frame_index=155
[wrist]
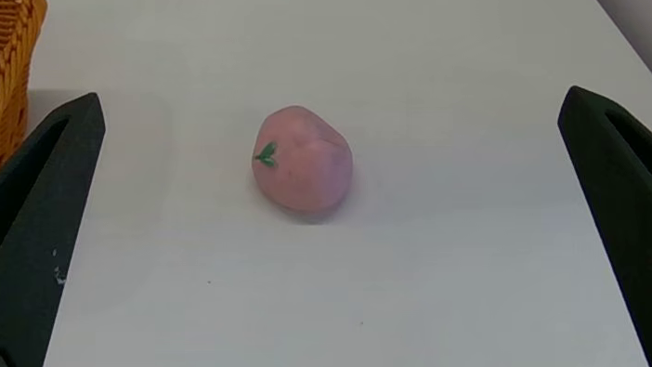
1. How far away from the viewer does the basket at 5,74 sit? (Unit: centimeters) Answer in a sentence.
It's roughly 31.1 centimetres from the lens.
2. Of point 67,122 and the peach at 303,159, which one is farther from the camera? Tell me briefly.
The peach at 303,159.
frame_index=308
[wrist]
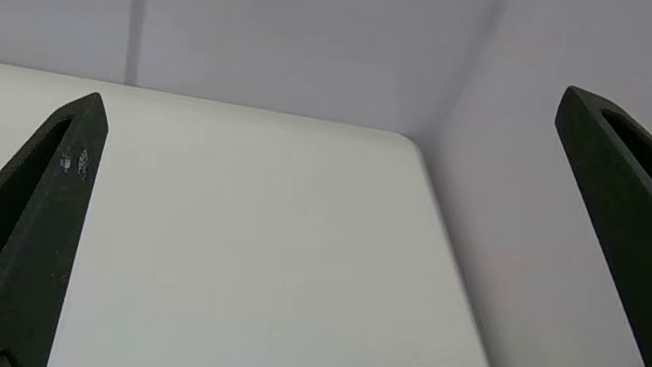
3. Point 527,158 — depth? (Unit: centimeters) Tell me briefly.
About 56.8 centimetres.
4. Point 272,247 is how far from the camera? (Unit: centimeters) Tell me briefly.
56.3 centimetres or so.
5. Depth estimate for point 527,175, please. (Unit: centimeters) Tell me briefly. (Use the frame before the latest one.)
Roughly 36.9 centimetres from the viewpoint.
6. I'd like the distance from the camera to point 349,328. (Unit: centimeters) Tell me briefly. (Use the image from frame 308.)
Depth: 51.8 centimetres.
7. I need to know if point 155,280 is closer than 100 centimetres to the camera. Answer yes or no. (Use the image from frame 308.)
yes
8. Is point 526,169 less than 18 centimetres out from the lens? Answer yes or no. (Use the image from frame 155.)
no
